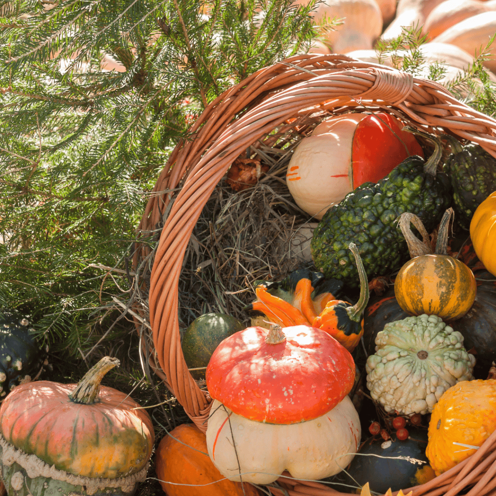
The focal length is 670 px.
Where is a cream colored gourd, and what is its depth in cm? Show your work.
Pixel: (282, 445)
Opposite edges: (209, 448), (358, 441)
Size in pixels = √((358 − 209)² + (448 − 441)²) = 149 px
Actual size ≈ 14.3 cm
Depth = focal length × actual size / size in pixels = 670 × 14.3 / 149 = 64.3 cm
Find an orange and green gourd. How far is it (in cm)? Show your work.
Pixel: (324, 312)
Opposite edges: (248, 305), (363, 311)
Size in pixels = √((363 − 248)² + (311 − 305)²) = 115 px
Actual size ≈ 12.6 cm
Depth = focal length × actual size / size in pixels = 670 × 12.6 / 115 = 73.4 cm
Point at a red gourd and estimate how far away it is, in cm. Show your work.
Pixel: (346, 158)
Opposite edges: (289, 189), (402, 127)
Size in pixels = √((402 − 289)² + (189 − 127)²) = 129 px
Actual size ≈ 16.3 cm
Depth = focal length × actual size / size in pixels = 670 × 16.3 / 129 = 84.7 cm
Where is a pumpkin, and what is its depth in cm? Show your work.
Pixel: (281, 405)
Opposite edges: (273, 481), (285, 328)
Size in pixels = √((285 − 273)² + (481 − 328)²) = 153 px
Actual size ≈ 14.8 cm
Depth = focal length × actual size / size in pixels = 670 × 14.8 / 153 = 64.8 cm
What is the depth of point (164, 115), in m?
0.842
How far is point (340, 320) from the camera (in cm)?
71.1
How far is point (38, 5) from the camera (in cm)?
79.6
